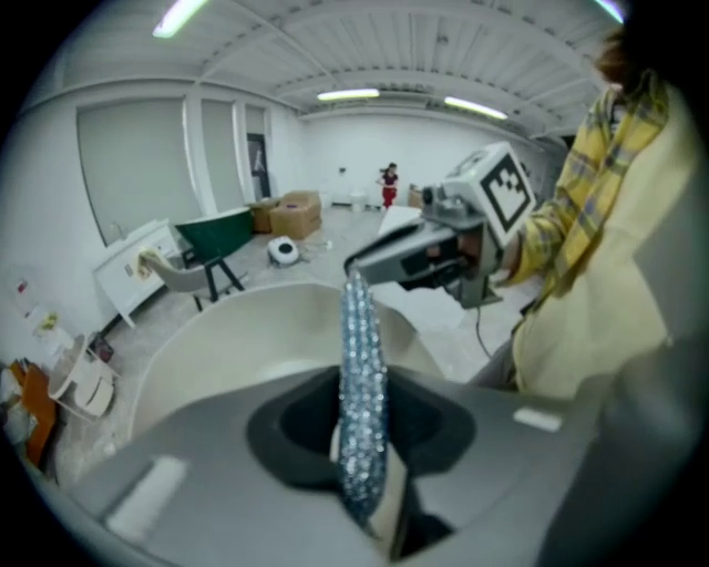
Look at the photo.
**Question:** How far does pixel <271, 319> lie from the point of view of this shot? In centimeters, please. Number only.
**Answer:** 21.7

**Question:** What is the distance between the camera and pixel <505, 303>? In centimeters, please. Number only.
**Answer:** 141.5

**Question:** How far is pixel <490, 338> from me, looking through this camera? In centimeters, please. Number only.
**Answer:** 110.7

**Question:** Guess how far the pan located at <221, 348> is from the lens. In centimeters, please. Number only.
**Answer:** 17.7

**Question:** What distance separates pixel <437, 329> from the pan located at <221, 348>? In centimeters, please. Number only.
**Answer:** 133.6

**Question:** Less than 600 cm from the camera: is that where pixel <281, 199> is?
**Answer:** yes

